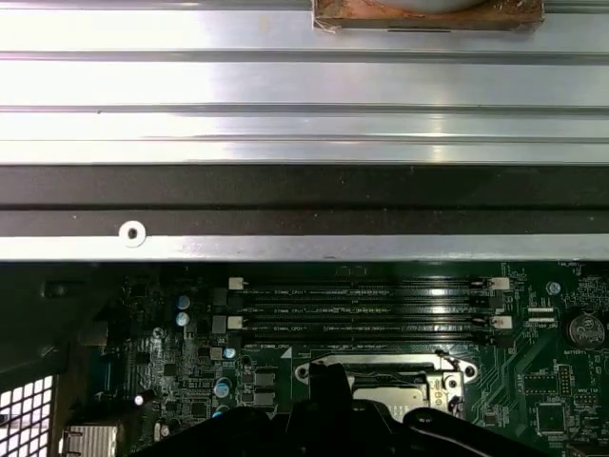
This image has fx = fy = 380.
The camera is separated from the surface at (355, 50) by 26.1 cm.
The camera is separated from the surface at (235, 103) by 25.6 cm.
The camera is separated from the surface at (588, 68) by 26.2 cm.
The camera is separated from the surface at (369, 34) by 26.2 cm.
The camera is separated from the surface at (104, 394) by 20.3 cm.
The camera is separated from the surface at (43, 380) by 16.8 cm.
